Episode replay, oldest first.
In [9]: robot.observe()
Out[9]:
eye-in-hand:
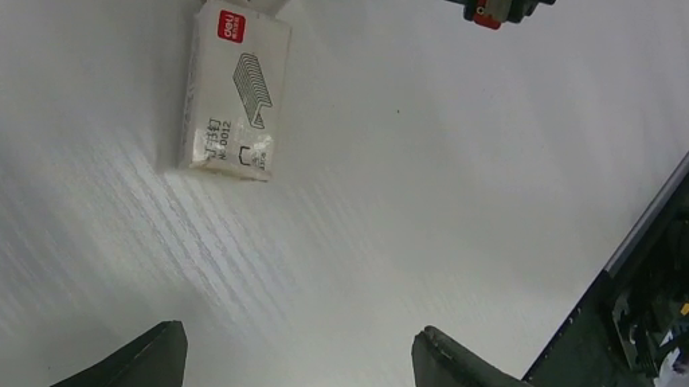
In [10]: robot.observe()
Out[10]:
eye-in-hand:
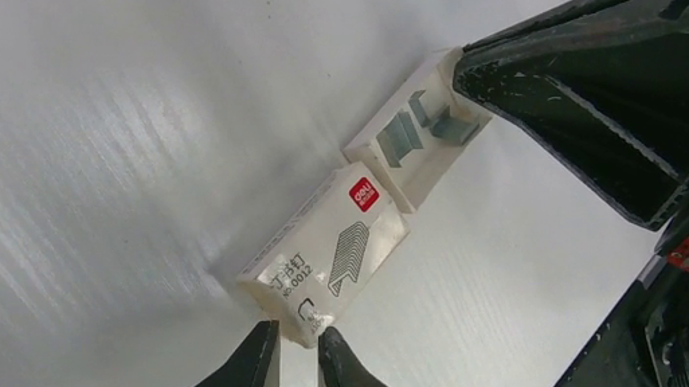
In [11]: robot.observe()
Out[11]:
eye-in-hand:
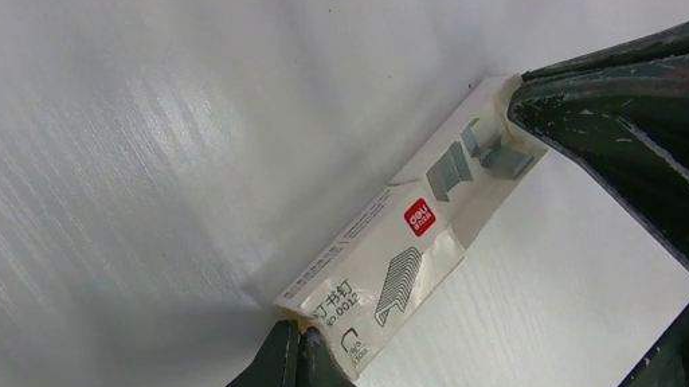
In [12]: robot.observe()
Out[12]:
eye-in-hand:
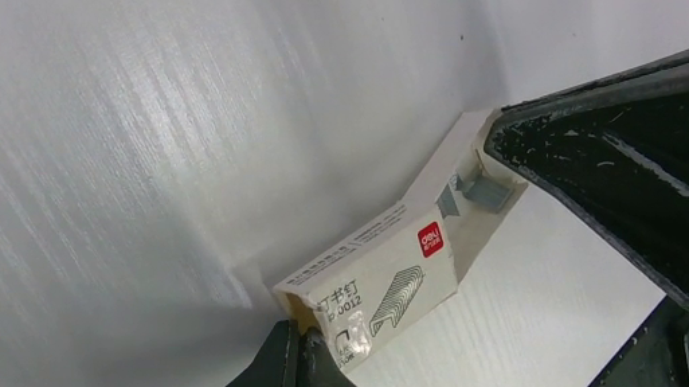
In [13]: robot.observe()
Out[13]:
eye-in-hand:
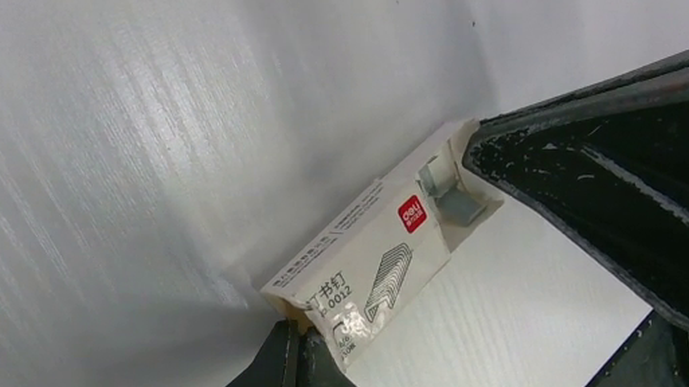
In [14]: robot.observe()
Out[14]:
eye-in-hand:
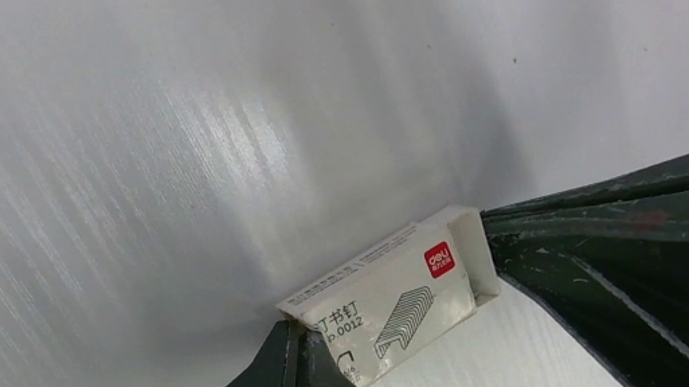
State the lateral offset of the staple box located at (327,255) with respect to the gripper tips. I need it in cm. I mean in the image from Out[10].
right: 1
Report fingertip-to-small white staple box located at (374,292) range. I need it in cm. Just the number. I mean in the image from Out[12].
3
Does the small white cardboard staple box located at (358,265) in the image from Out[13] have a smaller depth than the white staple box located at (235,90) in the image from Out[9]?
yes
